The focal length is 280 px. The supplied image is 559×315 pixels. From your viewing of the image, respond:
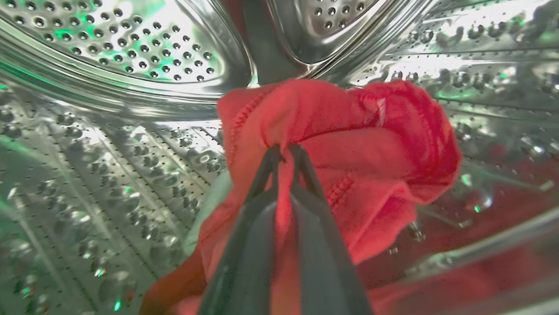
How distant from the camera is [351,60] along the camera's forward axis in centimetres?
34.0

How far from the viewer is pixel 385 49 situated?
0.316 metres

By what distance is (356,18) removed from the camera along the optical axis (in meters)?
0.310

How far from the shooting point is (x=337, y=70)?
13.76 inches

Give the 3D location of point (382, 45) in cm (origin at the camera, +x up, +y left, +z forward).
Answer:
(13.2, -12.1, 31.8)

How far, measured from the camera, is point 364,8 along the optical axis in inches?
11.91

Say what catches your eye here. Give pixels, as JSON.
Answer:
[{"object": "washing machine", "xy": [100, 43]}, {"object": "red garment", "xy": [361, 145]}]

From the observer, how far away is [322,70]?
0.356 meters

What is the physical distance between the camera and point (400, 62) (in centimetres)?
29.0

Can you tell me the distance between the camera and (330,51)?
342 mm
